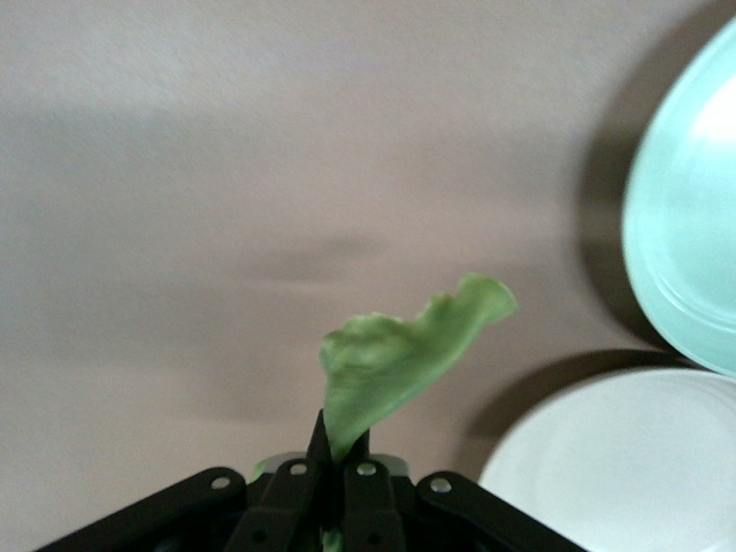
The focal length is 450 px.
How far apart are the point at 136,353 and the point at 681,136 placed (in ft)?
1.037

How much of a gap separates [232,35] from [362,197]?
0.321ft

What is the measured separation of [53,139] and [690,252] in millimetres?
332

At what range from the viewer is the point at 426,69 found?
0.211m

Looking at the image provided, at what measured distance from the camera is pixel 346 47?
0.209m

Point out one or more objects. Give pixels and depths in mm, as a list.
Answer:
- lettuce (397, 362): 136 mm
- desk (230, 173): 231 mm

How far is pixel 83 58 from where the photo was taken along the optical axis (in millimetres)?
215

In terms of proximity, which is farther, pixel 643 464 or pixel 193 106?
pixel 643 464

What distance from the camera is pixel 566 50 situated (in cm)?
20.5

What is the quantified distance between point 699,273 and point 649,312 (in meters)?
0.039

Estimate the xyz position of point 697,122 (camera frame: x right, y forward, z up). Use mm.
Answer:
(151, 204, 73)

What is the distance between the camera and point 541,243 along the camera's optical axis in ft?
0.777

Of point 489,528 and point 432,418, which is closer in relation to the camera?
point 489,528

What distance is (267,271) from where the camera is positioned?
250 mm

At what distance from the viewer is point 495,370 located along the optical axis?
26.5cm

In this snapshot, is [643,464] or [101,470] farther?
[101,470]

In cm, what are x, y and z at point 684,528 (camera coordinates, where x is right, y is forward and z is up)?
(20.3, 28.7, -16.0)

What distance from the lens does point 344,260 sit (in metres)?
0.245
